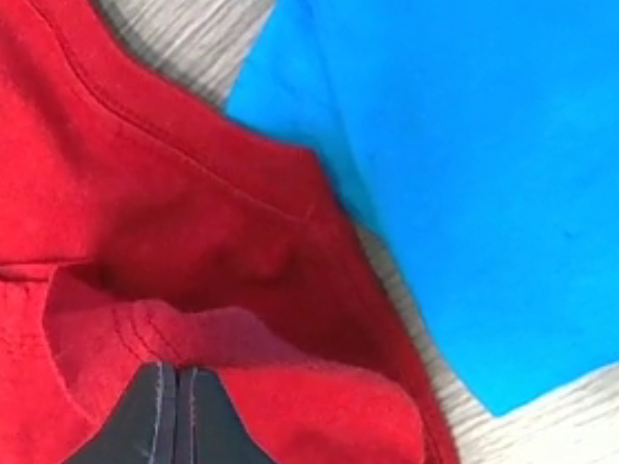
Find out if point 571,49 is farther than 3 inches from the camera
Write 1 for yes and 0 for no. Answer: 1
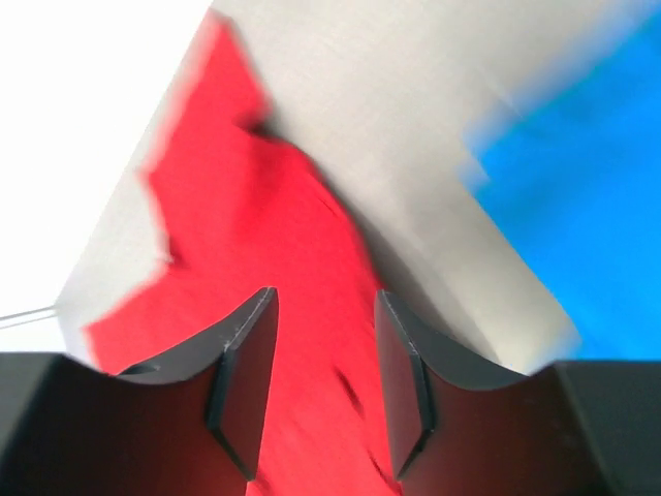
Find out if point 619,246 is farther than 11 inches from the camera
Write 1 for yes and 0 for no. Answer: 0
